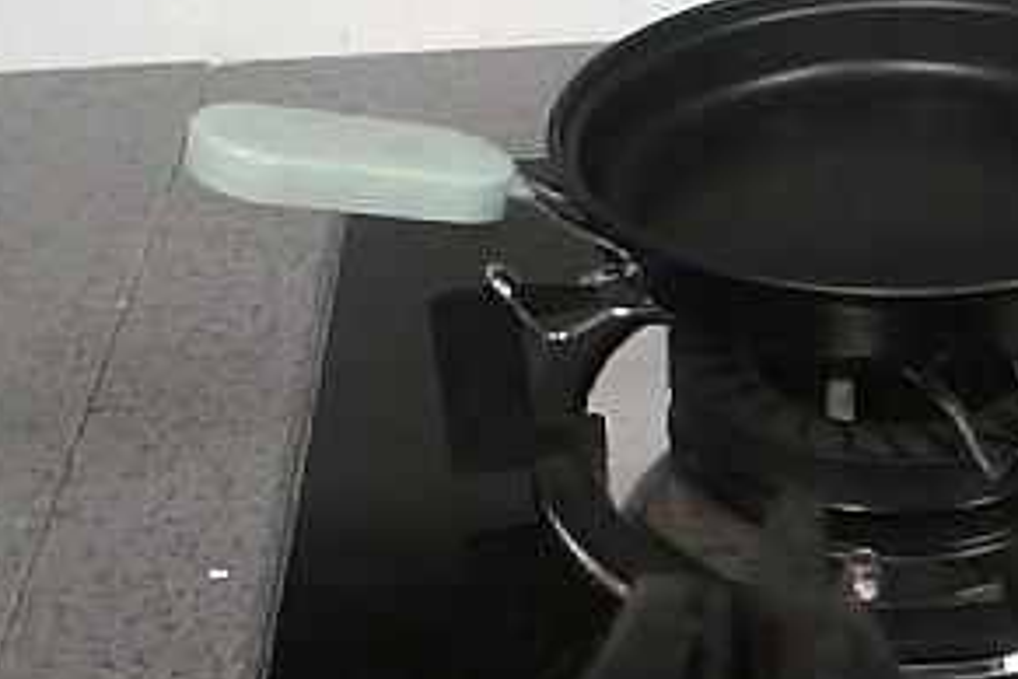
the pale green handle at (257, 152) major axis length (cm): 6.4
distance camera to the pale green handle at (257, 152) (cm): 33.1
